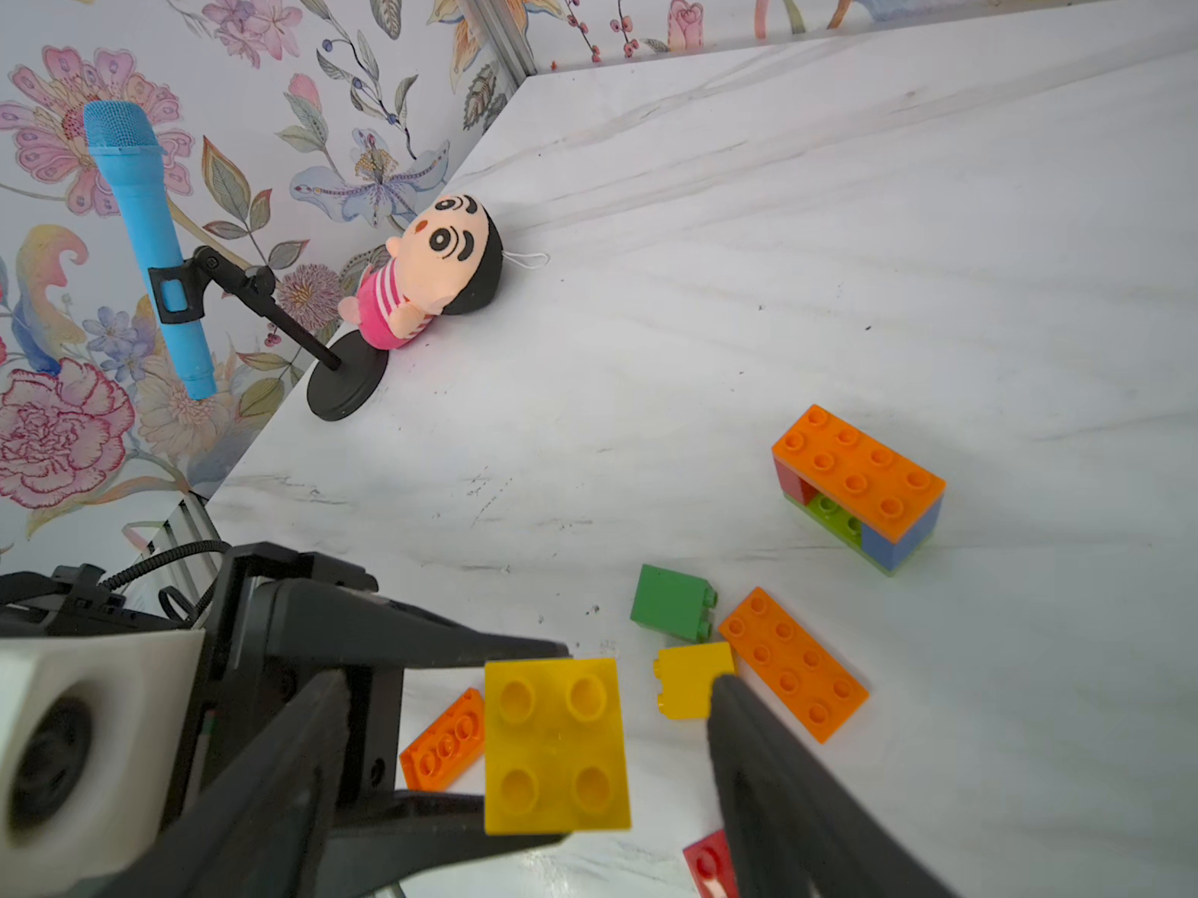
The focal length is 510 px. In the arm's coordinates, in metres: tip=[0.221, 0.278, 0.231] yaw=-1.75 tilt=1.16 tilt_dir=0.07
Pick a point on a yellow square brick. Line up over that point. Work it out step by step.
Yellow square brick: pixel (554, 718)
Spot straight below the gripper: (570, 727)
Offset right in the image ≈ -0.003 m
Offset up in the image ≈ 0.001 m
Image right, in the arm's axes = (cos(yaw), sin(yaw)) = (cos(-1.75), sin(-1.75)) = (-0.178, -0.984)
Image up, in the arm's axes = (-sin(yaw), cos(yaw)) = (0.984, -0.178)
Move = offset right × image right + offset up × image up = -0.003 × (-0.178, -0.984) + 0.001 × (0.984, -0.178) = (0.002, 0.003) m
Goal = tip + move = (0.221, 0.278) + (0.002, 0.003) = (0.223, 0.281) m
Distance to move = √(0.002² + 0.003²) = 0.004 m
Lined up before the move (within 0.02 m)? 0.004 < 0.02, so yes
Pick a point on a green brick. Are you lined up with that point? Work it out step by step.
Green brick: pixel (676, 600)
Spot straight below the gripper: (570, 727)
Offset right in the image ≈ -0.015 m (measured parallel to the ground, though from here the point appears right of the landing spot)
Offset up in the image ≈ 0.080 m
Image right, in the arm's axes = (cos(yaw), sin(yaw)) = (cos(-1.75), sin(-1.75)) = (-0.178, -0.984)
Image up, in the arm's axes = (-sin(yaw), cos(yaw)) = (0.984, -0.178)
Move = offset right × image right + offset up × image up = -0.015 × (-0.178, -0.984) + 0.080 × (0.984, -0.178) = (0.081, 0.001) m
Goal = tip + move = (0.221, 0.278) + (0.081, 0.001) = (0.302, 0.279) m
Distance to move = √(0.081² + 0.001²) = 0.081 m
Lined up (within 0.02 m)? 0.081 ≥ 0.02, so no
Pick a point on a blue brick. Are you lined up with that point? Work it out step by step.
Blue brick: pixel (880, 549)
Spot straight below the gripper: (570, 727)
Offset right in the image ≈ 0.086 m
Offset up in the image ≈ 0.082 m
Image right, in the arm's axes = (cos(yaw), sin(yaw)) = (cos(-1.75), sin(-1.75)) = (-0.178, -0.984)
Image up, in the arm's axes = (-sin(yaw), cos(yaw)) = (0.984, -0.178)
Move = offset right × image right + offset up × image up = 0.086 × (-0.178, -0.984) + 0.082 × (0.984, -0.178) = (0.065, -0.099) m
Goal = tip + move = (0.221, 0.278) + (0.065, -0.099) = (0.286, 0.179) m
Distance to move = √(0.065² + (-0.099)²) = 0.118 m
Lined up (within 0.02 m)? 0.118 ≥ 0.02, so no
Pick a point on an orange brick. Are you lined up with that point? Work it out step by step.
Orange brick: pixel (809, 680)
Spot straight below the gripper: (570, 727)
Offset right in the image ≈ 0.041 m
Offset up in the image ≈ 0.037 m
Image right, in the arm's axes = (cos(yaw), sin(yaw)) = (cos(-1.75), sin(-1.75)) = (-0.178, -0.984)
Image up, in the arm's axes = (-sin(yaw), cos(yaw)) = (0.984, -0.178)
Move = offset right × image right + offset up × image up = 0.041 × (-0.178, -0.984) + 0.037 × (0.984, -0.178) = (0.029, -0.047) m
Goal = tip + move = (0.221, 0.278) + (0.029, -0.047) = (0.250, 0.231) m
Distance to move = √(0.029² + (-0.047)²) = 0.055 m
Lined up (within 0.02 m)? 0.055 ≥ 0.02, so no
